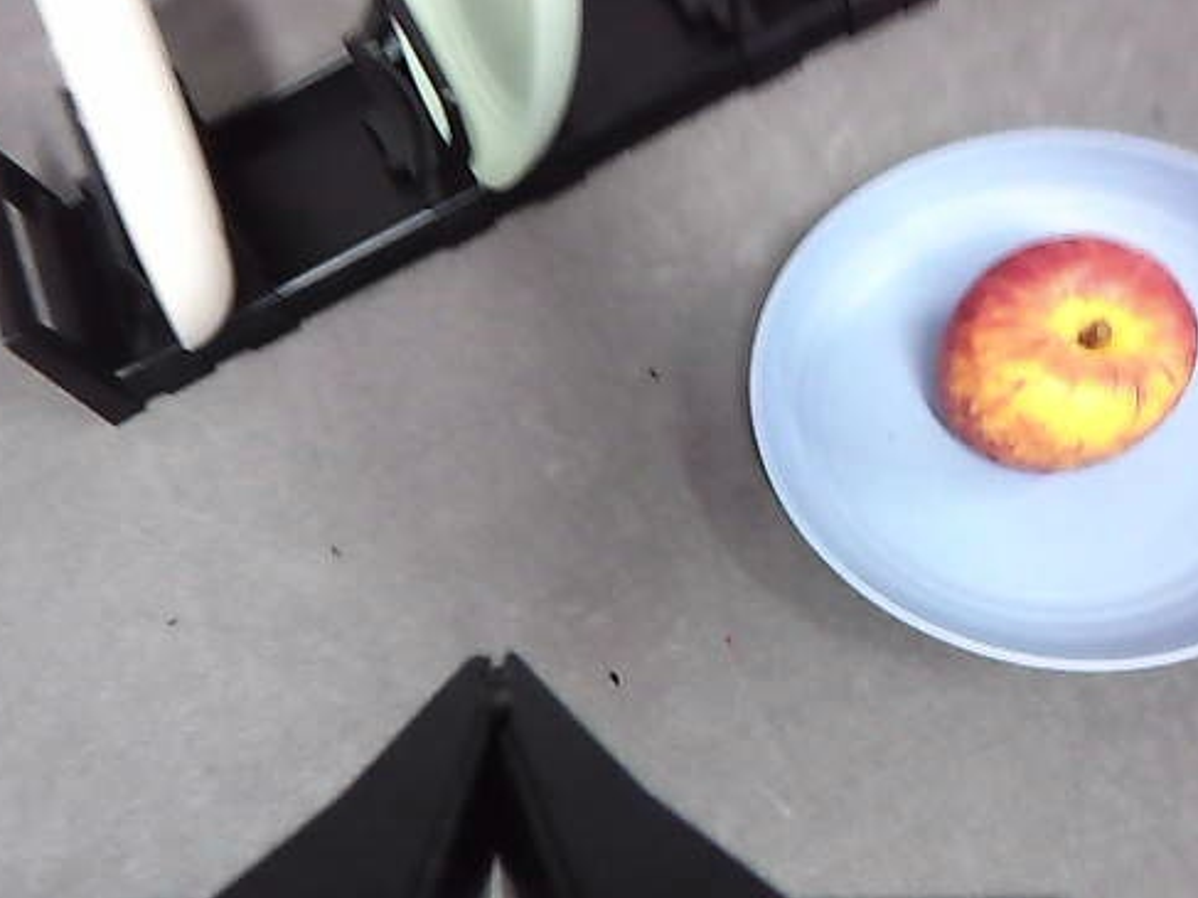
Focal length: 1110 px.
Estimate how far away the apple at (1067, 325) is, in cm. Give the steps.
True span ≈ 7.2 cm
Edges: (1067, 239), (1067, 468)
Span in the image = 468 - 239 = 229 px
Depth = focal length · true span / span in the image = 1110 · 7.2 / 229 = 34.9 cm
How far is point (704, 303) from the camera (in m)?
0.450
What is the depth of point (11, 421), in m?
0.510
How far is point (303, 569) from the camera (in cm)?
44.9
